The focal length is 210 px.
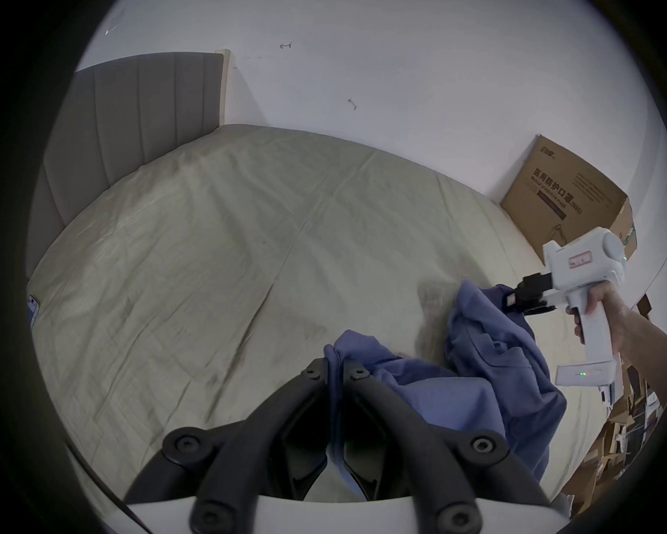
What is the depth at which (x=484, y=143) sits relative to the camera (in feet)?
2.291

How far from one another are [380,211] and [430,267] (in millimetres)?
157

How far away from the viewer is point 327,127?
0.785 m

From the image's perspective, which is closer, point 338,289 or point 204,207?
point 338,289

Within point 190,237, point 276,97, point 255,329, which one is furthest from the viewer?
point 276,97

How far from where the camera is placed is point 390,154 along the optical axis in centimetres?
79.2

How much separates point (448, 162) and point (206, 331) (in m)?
1.096

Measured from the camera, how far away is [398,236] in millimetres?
354

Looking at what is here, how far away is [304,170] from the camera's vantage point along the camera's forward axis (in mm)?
462

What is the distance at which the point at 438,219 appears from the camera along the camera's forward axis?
1.494 ft

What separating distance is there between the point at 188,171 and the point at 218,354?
0.438 meters

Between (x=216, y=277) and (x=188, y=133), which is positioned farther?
(x=188, y=133)

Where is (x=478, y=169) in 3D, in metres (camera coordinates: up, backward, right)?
(0.499, -0.802, 0.727)

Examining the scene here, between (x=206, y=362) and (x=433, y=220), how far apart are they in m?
0.496

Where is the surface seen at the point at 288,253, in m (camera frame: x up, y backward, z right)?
(0.018, -0.268, -0.060)

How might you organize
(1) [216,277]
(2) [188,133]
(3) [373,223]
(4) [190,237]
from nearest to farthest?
(1) [216,277] < (4) [190,237] < (3) [373,223] < (2) [188,133]

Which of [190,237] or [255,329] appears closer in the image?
[255,329]

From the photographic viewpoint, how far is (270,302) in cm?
21.5

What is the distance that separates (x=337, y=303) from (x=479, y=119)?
1.052m

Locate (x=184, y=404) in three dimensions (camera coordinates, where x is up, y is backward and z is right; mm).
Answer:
(-120, -123, -132)

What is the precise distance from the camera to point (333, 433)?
0.254 ft

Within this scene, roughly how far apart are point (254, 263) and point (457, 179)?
1.056 m

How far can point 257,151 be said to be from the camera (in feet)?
1.668
